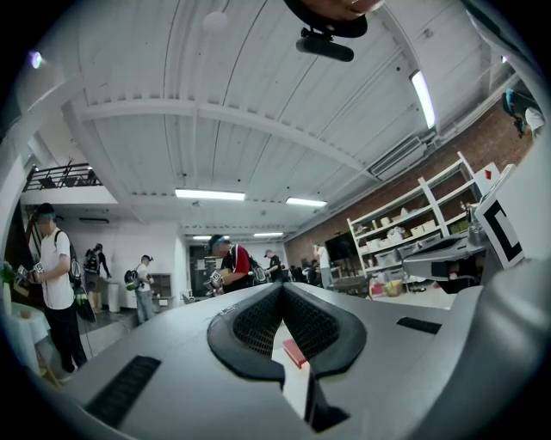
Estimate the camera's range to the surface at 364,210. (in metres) About 3.54 m.
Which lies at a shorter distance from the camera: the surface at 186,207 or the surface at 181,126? The surface at 181,126.
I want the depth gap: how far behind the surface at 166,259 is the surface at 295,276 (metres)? About 2.05 m.
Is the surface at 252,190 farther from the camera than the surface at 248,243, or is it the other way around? The surface at 248,243.
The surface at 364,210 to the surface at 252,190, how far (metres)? About 3.29 m.
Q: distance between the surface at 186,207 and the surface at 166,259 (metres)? About 1.57 m.
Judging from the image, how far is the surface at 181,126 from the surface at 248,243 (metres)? About 4.48 m.
